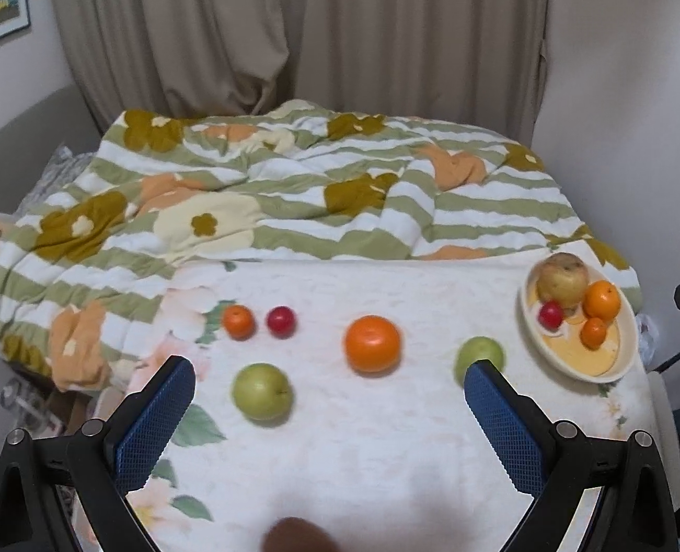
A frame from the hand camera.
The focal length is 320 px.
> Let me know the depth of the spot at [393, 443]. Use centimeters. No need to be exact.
27 centimeters
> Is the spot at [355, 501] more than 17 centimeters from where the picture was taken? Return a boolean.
true
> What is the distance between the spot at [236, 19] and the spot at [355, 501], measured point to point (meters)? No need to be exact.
1.38 meters
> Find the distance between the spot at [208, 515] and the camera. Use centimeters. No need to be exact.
21 centimeters
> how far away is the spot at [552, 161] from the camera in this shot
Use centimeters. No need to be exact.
107 centimeters
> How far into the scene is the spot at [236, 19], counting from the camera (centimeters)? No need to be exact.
87 centimeters
